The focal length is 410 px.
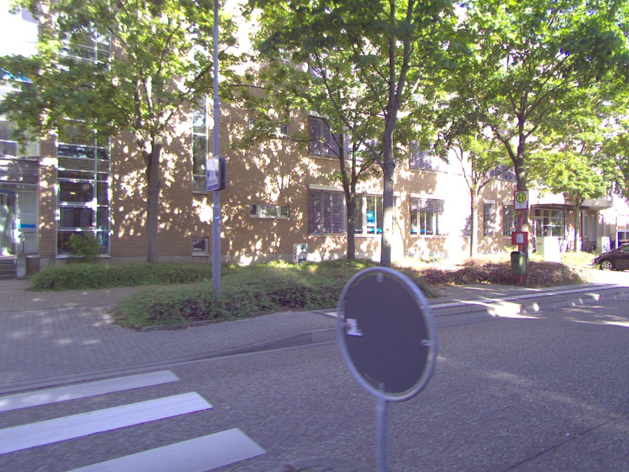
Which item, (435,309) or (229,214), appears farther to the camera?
(229,214)

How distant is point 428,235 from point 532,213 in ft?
41.7

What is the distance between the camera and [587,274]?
53.7 ft

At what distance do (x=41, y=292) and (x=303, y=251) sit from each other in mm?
11274

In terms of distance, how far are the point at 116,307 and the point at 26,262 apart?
9002 mm

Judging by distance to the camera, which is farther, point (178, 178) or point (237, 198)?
point (237, 198)

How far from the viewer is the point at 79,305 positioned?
8422 millimetres

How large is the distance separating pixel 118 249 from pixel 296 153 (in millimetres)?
9813

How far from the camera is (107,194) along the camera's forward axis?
51.7ft

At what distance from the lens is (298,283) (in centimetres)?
894

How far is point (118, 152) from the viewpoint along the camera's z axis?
15.8 m

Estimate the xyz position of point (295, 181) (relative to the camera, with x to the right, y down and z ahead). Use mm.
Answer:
(-978, -2708, 21265)

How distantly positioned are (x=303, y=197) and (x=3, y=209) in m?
13.7

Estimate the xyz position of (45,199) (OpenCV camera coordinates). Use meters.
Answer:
(-9.73, -1.28, 14.38)

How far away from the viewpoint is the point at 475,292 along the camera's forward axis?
11285mm

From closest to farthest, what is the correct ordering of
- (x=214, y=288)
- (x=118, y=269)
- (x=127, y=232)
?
(x=214, y=288) → (x=118, y=269) → (x=127, y=232)

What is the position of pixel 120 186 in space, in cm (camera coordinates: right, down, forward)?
(-765, -188, 1586)

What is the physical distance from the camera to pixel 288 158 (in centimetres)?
2100

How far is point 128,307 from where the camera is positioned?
7.68m

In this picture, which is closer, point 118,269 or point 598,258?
point 118,269

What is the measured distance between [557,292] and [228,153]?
13870 mm

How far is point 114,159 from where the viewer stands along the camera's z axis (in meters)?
15.8

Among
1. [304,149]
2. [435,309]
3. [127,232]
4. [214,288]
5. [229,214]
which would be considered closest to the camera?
[214,288]
